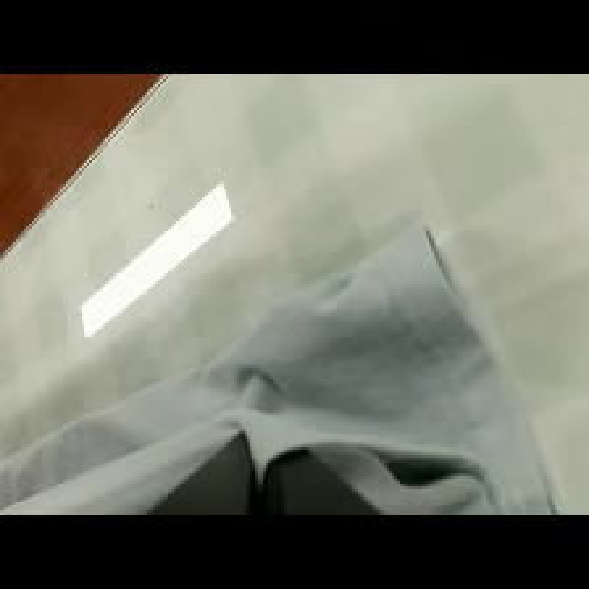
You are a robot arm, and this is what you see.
Query: Determine whether pixel [453, 416] is located at a distance greater than 0.1 m from the camera.
[A] No
[B] Yes
Result: B
Query: In this picture, how far from the camera is pixel [256, 306]?
[A] 0.317 m
[B] 0.650 m
Result: A
Query: So how far away from us is pixel [111, 182] in this picture?
[A] 0.403 m
[B] 0.249 m
[C] 0.653 m
[D] 0.154 m
Result: A
Query: Which of pixel [503, 280] and pixel [174, 272] is at the greater distance from the camera?
[A] pixel [503, 280]
[B] pixel [174, 272]
Result: B
Query: What is the distance between the camera and pixel [506, 214]?
[A] 0.124 m
[B] 0.437 m
[C] 0.233 m
Result: C
Query: Along the viewing direction, how far away is pixel [445, 353]?
[A] 0.242 m
[B] 0.122 m
Result: A
